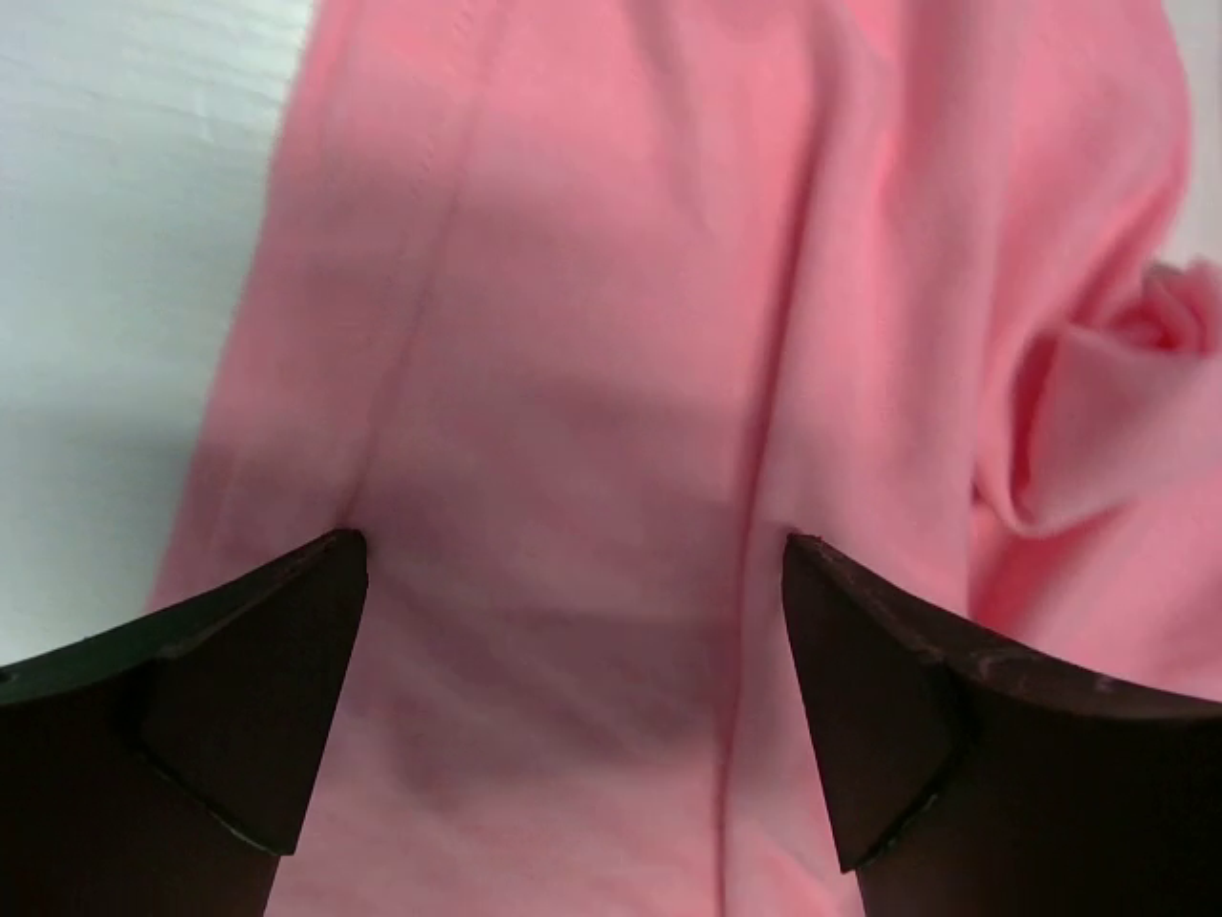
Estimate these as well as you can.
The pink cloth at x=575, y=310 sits 0.140 m from the camera.
